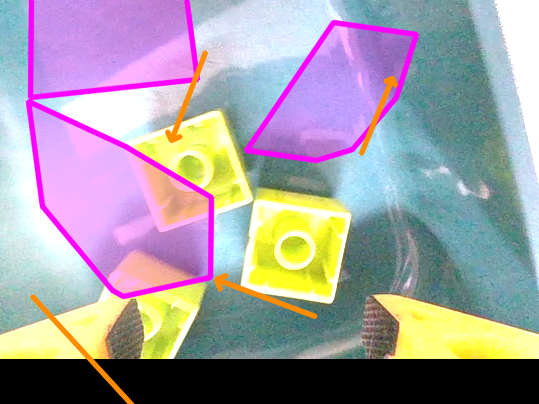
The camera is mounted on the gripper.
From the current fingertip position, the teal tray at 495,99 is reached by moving 5 cm right, 5 cm up and 1 cm forward.
